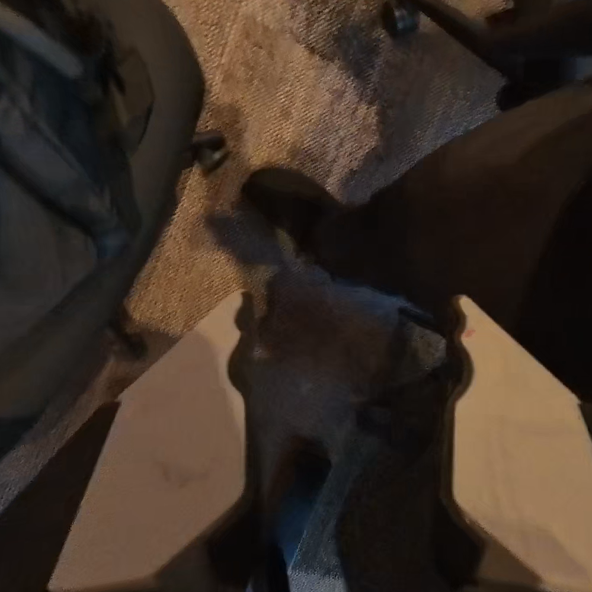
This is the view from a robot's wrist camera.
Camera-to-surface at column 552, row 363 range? around 9.4 inches
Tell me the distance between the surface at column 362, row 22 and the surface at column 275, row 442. around 32.7 inches
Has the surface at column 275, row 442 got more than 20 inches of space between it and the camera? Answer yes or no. yes
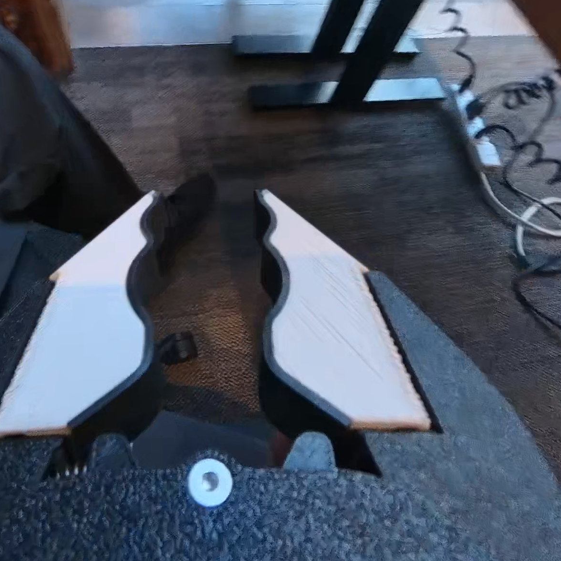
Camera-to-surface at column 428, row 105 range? around 45.1 inches
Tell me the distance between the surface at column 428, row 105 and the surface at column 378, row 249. around 20.3 inches
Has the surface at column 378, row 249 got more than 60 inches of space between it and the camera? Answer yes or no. no
